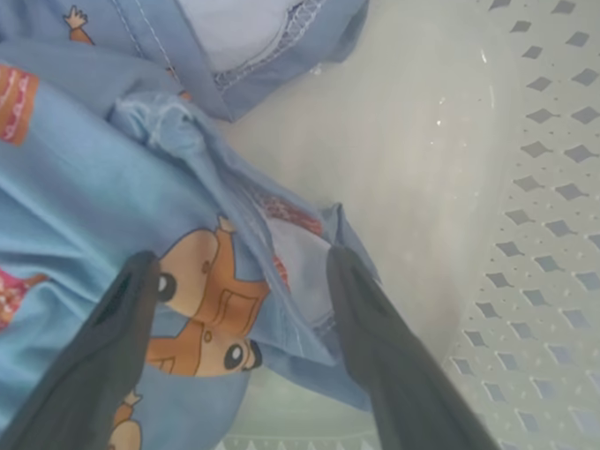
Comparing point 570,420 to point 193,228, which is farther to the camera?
point 570,420

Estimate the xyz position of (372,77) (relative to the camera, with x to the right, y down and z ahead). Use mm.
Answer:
(25, -52, 150)

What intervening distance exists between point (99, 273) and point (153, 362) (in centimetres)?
3.2

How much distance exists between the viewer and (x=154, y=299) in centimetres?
9.1

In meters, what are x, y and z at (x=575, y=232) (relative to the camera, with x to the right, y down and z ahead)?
(0.083, 0.002, 0.139)

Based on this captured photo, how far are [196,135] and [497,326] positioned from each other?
13.0 cm

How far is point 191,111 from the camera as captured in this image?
0.090 metres

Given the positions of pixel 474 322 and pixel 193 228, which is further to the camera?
pixel 474 322

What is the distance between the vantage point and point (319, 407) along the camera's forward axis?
17.6 cm

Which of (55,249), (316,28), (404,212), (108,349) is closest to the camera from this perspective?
(108,349)

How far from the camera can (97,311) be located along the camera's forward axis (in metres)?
0.079

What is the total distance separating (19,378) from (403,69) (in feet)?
0.484

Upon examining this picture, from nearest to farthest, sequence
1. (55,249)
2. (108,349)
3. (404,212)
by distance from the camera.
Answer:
(108,349)
(55,249)
(404,212)

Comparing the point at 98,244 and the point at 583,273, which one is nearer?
the point at 98,244

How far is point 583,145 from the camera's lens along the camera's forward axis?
13.3 centimetres

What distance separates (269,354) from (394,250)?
2.44 inches

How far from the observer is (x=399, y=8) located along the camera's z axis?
5.60 inches

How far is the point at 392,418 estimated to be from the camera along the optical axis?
6.9 centimetres

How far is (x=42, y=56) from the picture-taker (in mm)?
92

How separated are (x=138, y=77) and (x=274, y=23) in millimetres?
45

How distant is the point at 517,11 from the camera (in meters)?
0.134

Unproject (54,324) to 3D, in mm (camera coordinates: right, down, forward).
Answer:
(-59, 24, 100)

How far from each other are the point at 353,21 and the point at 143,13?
0.065 m
